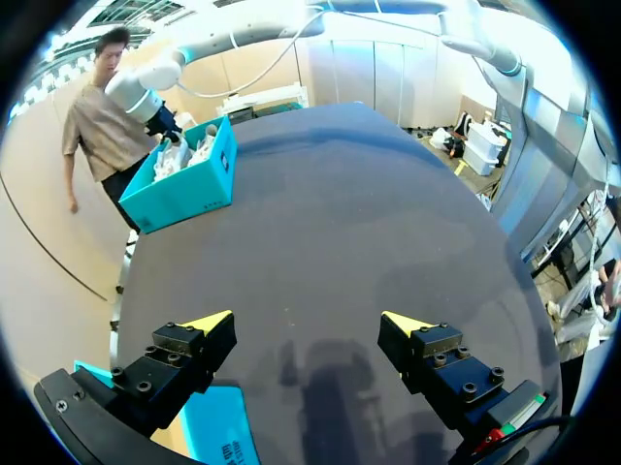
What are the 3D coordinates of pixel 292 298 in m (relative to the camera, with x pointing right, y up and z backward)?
(-0.026, -0.100, -0.324)

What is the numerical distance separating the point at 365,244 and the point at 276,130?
2.102 ft

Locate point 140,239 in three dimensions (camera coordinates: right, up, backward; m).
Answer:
(-0.503, -0.007, -0.462)

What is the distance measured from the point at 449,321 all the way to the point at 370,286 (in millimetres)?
156

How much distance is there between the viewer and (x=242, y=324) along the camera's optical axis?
304 millimetres

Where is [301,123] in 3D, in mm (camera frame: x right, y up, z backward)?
(-30, 482, -771)

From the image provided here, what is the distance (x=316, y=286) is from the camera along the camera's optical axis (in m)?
0.334

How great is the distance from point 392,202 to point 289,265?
0.873 feet

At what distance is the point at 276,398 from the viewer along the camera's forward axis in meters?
0.226

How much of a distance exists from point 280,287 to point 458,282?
324mm

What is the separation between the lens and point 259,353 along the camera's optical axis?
272 mm

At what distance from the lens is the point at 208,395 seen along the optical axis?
0.219m

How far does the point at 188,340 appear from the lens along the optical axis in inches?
2.42

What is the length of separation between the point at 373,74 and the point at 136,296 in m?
2.542

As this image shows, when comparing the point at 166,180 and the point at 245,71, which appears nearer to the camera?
the point at 166,180

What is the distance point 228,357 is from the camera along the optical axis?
10.54 inches

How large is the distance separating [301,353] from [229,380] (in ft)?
0.411

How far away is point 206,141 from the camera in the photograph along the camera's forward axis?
20.95 inches

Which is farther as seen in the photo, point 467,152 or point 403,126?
point 403,126

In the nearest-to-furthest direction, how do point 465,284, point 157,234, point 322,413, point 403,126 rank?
1. point 322,413
2. point 465,284
3. point 157,234
4. point 403,126

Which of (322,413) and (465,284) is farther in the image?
(465,284)

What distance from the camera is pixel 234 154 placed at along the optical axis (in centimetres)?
62.3

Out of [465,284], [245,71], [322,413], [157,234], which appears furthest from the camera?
[245,71]
